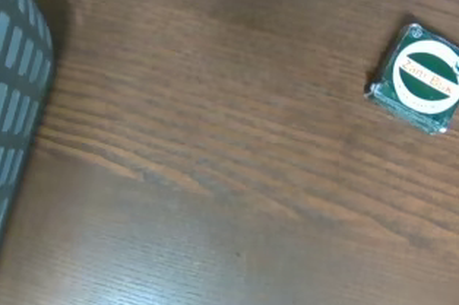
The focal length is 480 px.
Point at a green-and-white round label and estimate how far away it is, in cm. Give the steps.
Location: (430, 69)
Endpoints: (413, 108), (445, 45)
Size in pixels = √((445 - 413)² + (108 - 45)²) = 71 px
Physical size ≈ 5.3 cm
Depth = focal length × physical size / size in pixels = 480 × 5.3 / 71 = 35.8 cm
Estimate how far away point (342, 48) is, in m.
0.385
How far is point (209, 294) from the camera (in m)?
0.378
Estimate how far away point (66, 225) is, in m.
0.383
